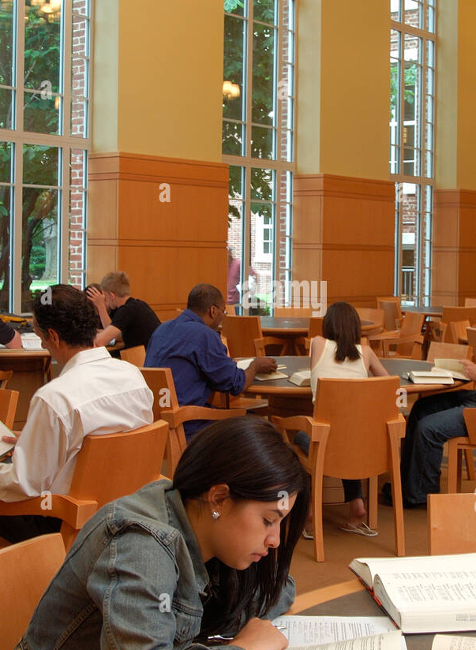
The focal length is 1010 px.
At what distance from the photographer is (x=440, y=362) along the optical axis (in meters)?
6.14

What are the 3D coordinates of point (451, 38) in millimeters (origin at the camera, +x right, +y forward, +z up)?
(3137, 14664, 4207)

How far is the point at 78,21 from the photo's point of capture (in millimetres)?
9917

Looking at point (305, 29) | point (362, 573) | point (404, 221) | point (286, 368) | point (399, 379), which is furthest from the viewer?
point (404, 221)

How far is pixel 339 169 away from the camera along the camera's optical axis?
12705 millimetres

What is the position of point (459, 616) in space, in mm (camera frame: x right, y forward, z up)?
(411, 1843, -540)

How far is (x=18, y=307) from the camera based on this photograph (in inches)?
376

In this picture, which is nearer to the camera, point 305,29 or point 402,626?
point 402,626

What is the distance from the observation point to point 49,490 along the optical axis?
3214 millimetres

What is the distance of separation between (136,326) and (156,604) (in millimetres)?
5832

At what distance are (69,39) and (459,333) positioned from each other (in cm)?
469

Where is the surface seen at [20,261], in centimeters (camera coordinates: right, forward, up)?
(-204, 955, 60)

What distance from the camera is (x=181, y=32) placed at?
1037 cm

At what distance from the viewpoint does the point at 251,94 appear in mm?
11933

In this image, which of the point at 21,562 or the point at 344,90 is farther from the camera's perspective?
the point at 344,90

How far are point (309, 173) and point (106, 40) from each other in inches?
140

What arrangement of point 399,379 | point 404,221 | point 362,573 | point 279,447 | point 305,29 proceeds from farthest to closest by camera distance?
point 404,221, point 305,29, point 399,379, point 362,573, point 279,447

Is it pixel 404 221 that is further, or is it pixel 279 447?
pixel 404 221

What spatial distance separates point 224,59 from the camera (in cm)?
1150

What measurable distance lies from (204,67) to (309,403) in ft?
18.4

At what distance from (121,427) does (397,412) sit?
198 centimetres

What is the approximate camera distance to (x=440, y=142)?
15.0 meters

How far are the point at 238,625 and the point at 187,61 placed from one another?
362 inches
